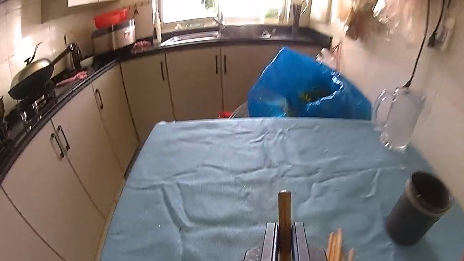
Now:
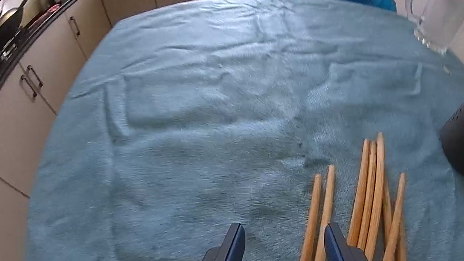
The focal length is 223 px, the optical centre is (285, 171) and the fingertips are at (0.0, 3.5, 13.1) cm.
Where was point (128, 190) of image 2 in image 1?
[196, 259]
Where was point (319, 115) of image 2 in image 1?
[305, 220]
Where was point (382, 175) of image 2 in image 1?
[339, 252]
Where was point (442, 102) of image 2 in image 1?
[392, 196]
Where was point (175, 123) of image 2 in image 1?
[222, 223]
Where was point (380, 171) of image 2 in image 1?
[338, 249]
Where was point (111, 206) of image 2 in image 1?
out of view
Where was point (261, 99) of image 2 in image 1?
[272, 211]
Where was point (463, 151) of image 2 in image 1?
[398, 230]
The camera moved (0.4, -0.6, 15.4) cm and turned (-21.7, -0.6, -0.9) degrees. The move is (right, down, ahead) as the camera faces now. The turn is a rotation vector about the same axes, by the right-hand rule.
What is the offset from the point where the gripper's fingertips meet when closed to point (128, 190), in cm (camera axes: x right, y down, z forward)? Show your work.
Same point in image 1: (196, 259)
Lens distortion: too large to triangulate
Depth ≈ 14.5 cm
Right of the camera ≈ -12.5 cm
Down from the camera ≈ 1.5 cm
Offset = (right, down, depth) - fingertips = (-12.5, 1.5, 14.5) - (0.0, 3.5, 13.1) = (-12.5, -2.0, 1.4) cm
Would closing now pinch that exact spot? no
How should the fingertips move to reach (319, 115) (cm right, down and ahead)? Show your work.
Same point in image 1: (305, 220)
Lens distortion: too large to triangulate
Depth ≈ 19.4 cm
Right of the camera ≈ 3.1 cm
Down from the camera ≈ -5.0 cm
Offset = (right, down, depth) - fingertips = (3.1, -5.0, 19.4) - (0.0, 3.5, 13.1) = (3.1, -8.5, 6.3) cm
Would closing now pinch that exact spot? no
